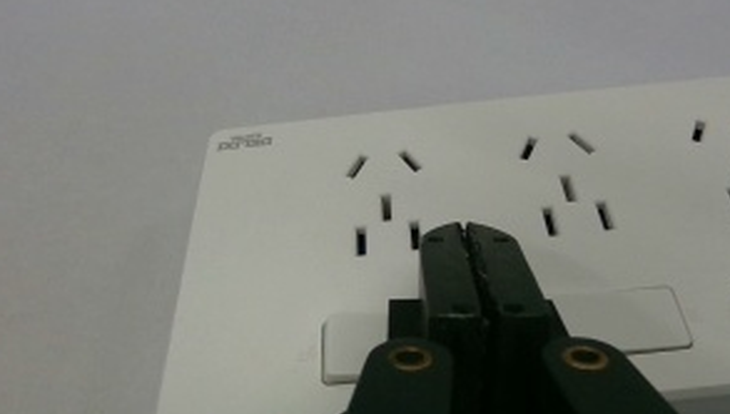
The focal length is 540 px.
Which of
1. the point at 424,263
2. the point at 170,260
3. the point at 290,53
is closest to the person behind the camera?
the point at 424,263

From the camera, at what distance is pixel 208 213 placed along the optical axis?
0.14 meters

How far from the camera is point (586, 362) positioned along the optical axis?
0.07 m

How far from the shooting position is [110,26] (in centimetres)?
24.1

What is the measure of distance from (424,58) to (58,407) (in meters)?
0.16

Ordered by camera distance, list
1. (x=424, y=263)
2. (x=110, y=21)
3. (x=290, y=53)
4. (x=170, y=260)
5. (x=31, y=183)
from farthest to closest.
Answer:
(x=110, y=21), (x=290, y=53), (x=31, y=183), (x=170, y=260), (x=424, y=263)

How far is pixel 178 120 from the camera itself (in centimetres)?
19.7

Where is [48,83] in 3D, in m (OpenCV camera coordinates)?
(-0.120, -0.047, 0.221)

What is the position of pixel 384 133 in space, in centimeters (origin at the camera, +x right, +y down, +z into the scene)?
(0.6, -1.9, 14.5)

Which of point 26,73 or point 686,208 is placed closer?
point 686,208

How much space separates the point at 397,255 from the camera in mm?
122

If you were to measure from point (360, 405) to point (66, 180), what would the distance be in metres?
0.16

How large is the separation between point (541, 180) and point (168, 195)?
0.11m

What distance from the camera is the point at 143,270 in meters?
0.16

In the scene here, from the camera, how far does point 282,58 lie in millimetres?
211

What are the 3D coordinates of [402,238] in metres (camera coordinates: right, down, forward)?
(0.009, 0.007, 0.124)

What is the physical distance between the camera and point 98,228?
6.77 inches

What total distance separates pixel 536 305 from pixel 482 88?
0.13 meters

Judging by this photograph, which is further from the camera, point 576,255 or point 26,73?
point 26,73

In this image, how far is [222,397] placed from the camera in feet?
0.35

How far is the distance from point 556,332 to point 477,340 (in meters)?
0.01

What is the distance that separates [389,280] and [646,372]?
2.15 inches

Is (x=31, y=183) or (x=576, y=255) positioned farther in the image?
(x=31, y=183)
